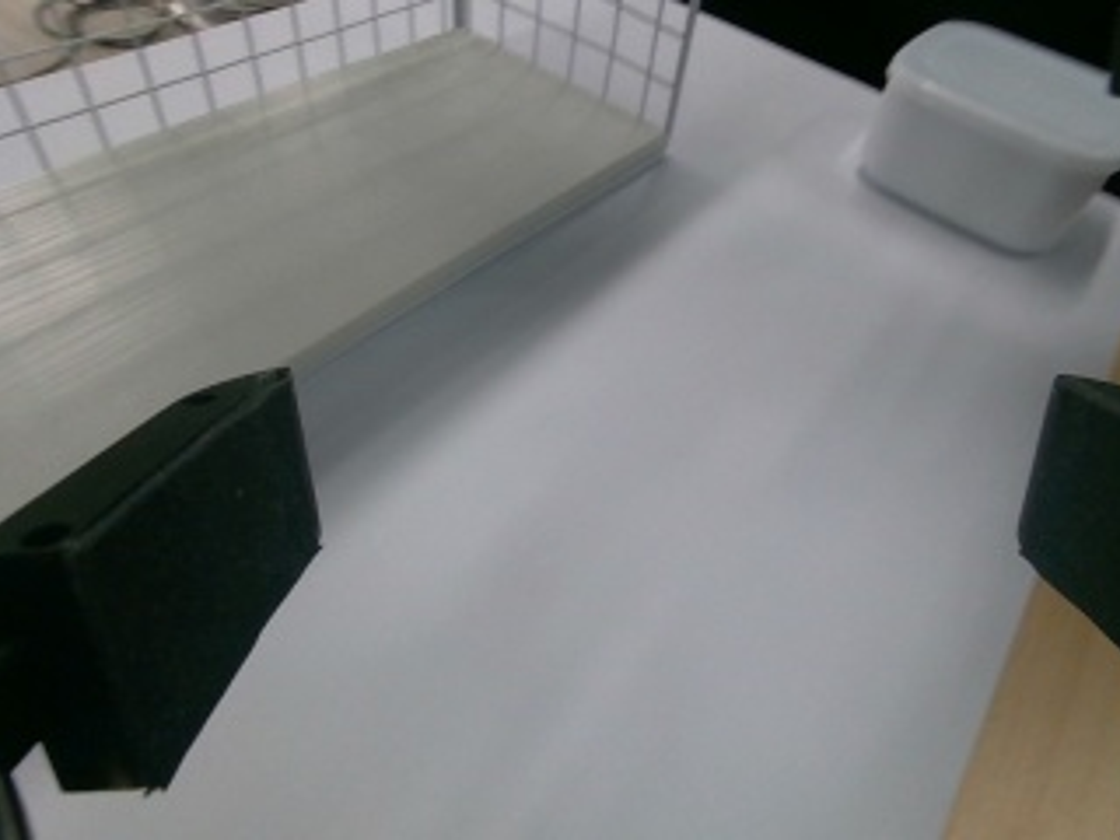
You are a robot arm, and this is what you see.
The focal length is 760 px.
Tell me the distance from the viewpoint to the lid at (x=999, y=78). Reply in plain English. It's about 38.8 cm away.
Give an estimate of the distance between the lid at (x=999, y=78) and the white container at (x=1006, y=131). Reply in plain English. Somewhere around 4.3 cm.
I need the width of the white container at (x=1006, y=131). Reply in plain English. Probably around 11.5 cm.
